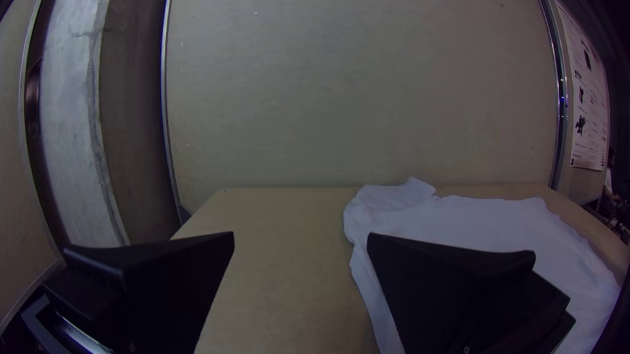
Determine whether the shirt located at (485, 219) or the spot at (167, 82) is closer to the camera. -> Should be the shirt located at (485, 219).
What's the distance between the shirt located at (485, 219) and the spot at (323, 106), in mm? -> Approximately 442 mm.
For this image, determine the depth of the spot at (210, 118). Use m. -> Depth: 0.547 m.
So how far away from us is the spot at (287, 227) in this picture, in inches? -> About 14.0 in from the camera.
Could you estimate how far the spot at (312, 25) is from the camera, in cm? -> I'd estimate 45.8 cm.
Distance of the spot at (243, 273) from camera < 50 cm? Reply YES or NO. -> YES
